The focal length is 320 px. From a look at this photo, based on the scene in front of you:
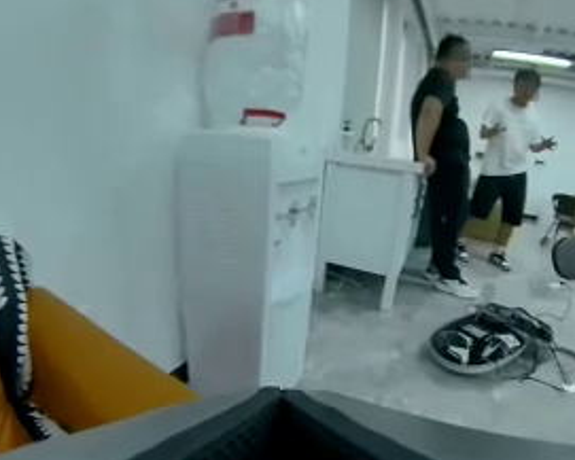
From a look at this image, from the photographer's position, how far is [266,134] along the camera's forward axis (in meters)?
0.677

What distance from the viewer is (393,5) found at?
2.883m

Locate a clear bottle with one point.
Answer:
(255, 37)

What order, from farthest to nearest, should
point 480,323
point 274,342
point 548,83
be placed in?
point 548,83 → point 480,323 → point 274,342

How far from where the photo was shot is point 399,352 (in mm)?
1307

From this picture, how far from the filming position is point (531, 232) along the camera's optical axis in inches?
157.15

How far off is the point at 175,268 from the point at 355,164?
106.9 centimetres

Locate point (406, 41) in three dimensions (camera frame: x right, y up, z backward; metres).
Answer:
(1.431, 2.256, -3.405)

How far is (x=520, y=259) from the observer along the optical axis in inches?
109.24

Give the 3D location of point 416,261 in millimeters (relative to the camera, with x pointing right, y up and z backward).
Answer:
(1016, -249, -2420)

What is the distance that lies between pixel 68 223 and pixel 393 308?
158.6 centimetres

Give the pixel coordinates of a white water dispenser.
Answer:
(242,257)

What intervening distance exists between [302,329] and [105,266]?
0.614 metres

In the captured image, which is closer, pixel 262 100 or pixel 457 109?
pixel 262 100

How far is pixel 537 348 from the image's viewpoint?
3.833 feet

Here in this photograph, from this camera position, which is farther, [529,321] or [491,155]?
[491,155]

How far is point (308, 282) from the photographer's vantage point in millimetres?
923

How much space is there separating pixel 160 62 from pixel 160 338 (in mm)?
759

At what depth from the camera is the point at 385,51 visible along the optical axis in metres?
2.965
